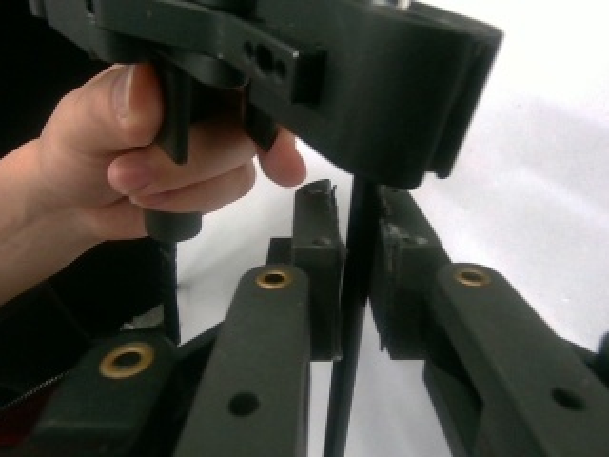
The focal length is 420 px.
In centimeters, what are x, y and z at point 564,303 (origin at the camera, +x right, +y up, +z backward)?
(9.5, -2.8, -14.7)

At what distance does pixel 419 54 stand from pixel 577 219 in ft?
0.49

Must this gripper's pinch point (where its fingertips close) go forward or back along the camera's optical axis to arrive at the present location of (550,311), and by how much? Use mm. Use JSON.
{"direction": "forward", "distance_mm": 37}

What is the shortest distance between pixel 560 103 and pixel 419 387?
6.25 inches

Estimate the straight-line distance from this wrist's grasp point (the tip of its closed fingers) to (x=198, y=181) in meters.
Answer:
0.08

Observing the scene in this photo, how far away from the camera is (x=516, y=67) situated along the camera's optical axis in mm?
242

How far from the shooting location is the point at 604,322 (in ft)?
0.45

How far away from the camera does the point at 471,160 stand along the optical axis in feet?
0.72

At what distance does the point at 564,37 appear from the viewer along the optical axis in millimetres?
233

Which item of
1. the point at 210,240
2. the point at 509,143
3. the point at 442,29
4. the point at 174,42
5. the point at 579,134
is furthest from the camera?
the point at 210,240

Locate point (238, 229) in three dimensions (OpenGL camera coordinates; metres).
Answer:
(-0.049, -0.001, -0.316)

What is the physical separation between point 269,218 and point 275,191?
2.7 centimetres

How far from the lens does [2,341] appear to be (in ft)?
1.21

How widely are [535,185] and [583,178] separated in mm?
19

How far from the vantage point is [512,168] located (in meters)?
0.20

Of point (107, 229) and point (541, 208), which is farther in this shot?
point (107, 229)

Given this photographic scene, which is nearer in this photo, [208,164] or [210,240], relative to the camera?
[208,164]

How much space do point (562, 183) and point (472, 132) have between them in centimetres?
6.7

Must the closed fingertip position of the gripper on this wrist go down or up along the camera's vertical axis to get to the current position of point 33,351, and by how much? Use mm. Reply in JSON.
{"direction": "down", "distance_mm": 106}

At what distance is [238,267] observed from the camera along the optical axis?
0.28 meters

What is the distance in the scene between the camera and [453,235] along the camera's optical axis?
0.645 feet

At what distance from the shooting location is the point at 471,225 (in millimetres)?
193

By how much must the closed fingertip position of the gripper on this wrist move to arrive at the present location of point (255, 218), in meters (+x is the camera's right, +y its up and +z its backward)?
(-0.049, 0.014, -0.198)

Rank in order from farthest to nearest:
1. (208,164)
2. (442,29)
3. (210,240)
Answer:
(210,240) → (208,164) → (442,29)

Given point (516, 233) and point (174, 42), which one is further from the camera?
point (516, 233)

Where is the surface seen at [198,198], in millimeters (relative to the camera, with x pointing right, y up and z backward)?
(-44, 12, -177)

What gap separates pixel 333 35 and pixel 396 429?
147mm
